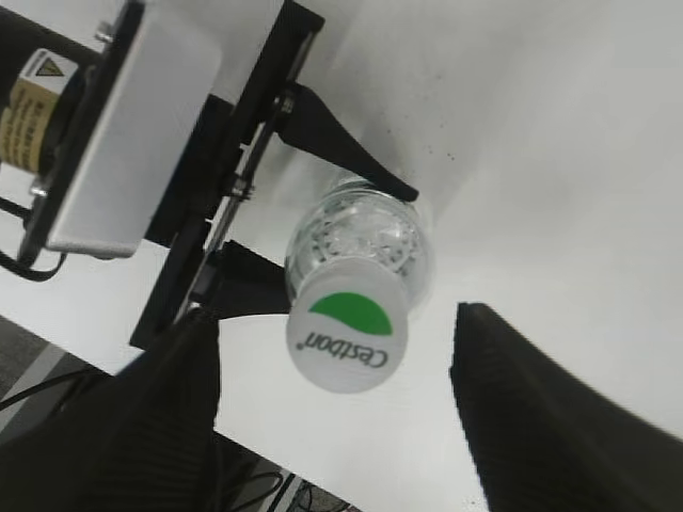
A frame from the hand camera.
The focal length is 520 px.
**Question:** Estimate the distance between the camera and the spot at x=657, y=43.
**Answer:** 11.6 inches

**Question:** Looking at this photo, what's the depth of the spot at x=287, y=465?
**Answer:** 14.6 inches

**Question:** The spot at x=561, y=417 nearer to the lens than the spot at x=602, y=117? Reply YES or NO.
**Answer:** YES

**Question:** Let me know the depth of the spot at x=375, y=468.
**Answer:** 14.4 inches

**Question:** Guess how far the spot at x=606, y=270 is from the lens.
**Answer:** 12.7 inches

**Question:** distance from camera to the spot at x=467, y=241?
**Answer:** 12.9 inches

